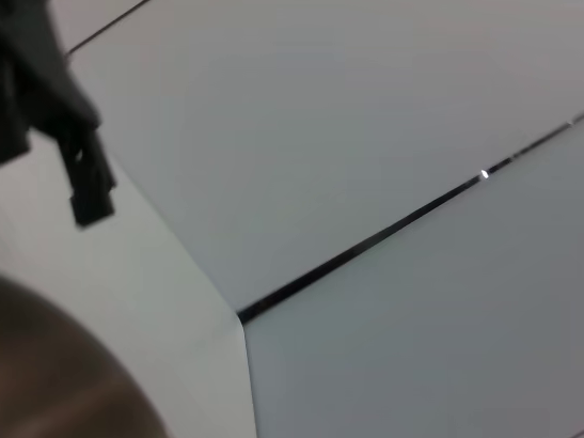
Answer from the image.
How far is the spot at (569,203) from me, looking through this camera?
~74.5 cm.
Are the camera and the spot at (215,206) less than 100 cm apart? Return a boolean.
True
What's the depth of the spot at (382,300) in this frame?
~78.6 cm.
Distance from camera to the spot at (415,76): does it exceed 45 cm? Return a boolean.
True
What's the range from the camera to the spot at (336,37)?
~76.6 cm.
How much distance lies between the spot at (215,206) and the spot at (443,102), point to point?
~32.0 cm.
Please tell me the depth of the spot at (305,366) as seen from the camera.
~76.2 cm.
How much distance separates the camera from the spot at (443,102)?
~80.7 cm.
